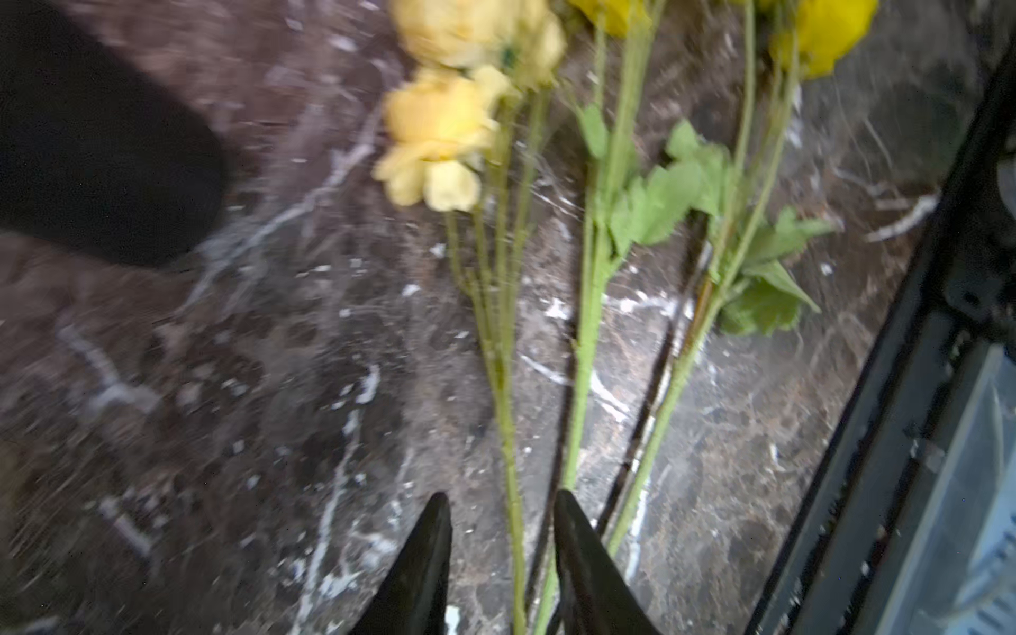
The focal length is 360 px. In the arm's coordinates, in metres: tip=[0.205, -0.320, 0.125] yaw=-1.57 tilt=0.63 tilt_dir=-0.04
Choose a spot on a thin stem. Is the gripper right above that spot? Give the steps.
Thin stem: pixel (509, 417)
Spot straight below the gripper: (494, 433)
Offset right in the picture ≈ 0.009 m
Offset up in the picture ≈ 0.009 m
Picture right, in the arm's axes = (cos(yaw), sin(yaw)) = (cos(-1.57), sin(-1.57)) = (0.001, -1.000)
Picture up, in the arm's axes = (-sin(yaw), cos(yaw)) = (1.000, 0.001)
Move = offset right × picture right + offset up × picture up = 0.009 × (0.001, -1.000) + 0.009 × (1.000, 0.001) = (0.009, -0.009) m
Target = tip + move = (0.205, -0.320) + (0.009, -0.009) = (0.214, -0.329) m
Distance to move = √(0.009² + (-0.009)²) = 0.013 m
Lined up (within 0.02 m)? 0.013 < 0.02, so yes
